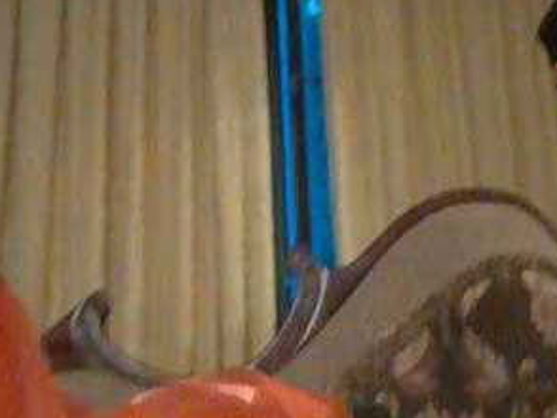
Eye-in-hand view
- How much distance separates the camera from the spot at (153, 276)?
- 2.26 metres
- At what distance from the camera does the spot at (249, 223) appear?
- 2.31 metres
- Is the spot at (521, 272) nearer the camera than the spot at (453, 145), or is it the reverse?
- The spot at (521, 272)
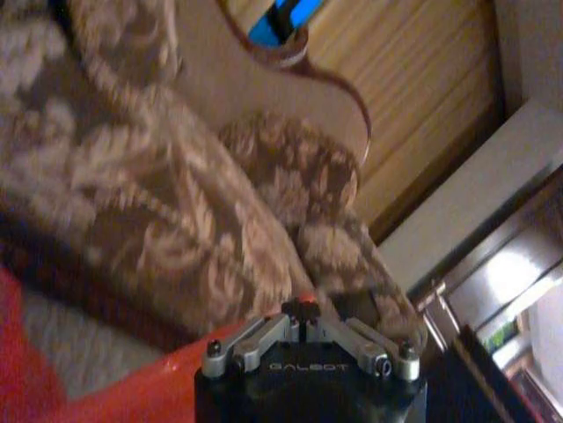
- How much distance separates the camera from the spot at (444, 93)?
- 2.62 metres
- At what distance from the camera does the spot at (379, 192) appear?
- 2.96 metres
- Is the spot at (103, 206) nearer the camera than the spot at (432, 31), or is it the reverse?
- The spot at (103, 206)
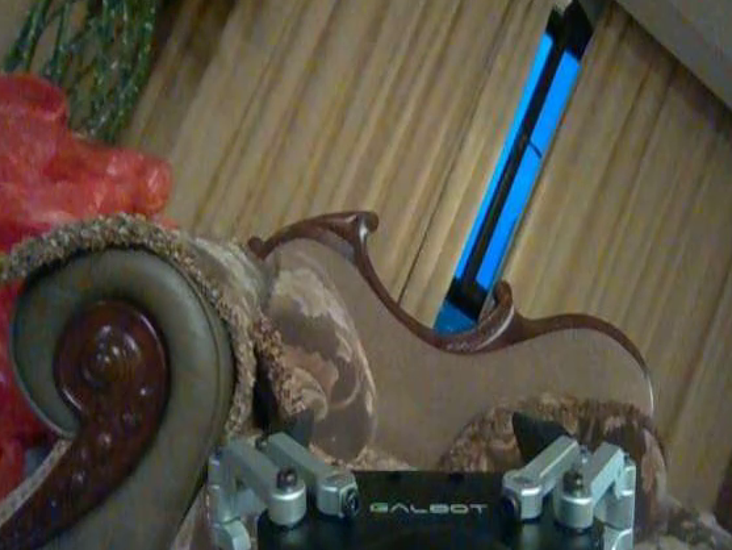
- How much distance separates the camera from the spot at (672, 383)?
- 2.37 metres
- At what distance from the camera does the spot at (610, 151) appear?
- 2.30 metres
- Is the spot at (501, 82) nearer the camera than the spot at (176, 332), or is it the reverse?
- The spot at (176, 332)
